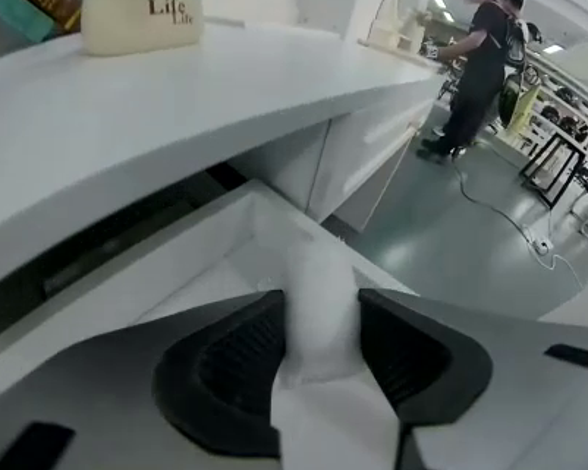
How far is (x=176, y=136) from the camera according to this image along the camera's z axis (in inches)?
2.54

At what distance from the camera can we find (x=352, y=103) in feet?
0.43

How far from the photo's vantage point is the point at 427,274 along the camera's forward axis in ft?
3.60

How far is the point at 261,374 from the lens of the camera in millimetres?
84

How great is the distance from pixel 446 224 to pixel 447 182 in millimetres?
610

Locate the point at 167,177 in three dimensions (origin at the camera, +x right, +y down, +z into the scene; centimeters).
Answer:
(-4.2, -1.7, 6.7)

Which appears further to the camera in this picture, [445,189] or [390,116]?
[445,189]

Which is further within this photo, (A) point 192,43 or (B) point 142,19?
(A) point 192,43

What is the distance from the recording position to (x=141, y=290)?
17.9cm

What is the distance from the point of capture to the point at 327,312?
10.4cm

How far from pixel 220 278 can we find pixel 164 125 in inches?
7.84

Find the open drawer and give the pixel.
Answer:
(107, 299)

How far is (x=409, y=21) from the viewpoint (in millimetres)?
1002

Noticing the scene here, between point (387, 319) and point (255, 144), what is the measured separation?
8.8cm

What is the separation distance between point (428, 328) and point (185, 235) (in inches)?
7.11

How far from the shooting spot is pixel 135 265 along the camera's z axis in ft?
0.52

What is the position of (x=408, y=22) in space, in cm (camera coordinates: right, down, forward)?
(81.8, -154.0, 101.4)

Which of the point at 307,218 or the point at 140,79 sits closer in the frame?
the point at 140,79
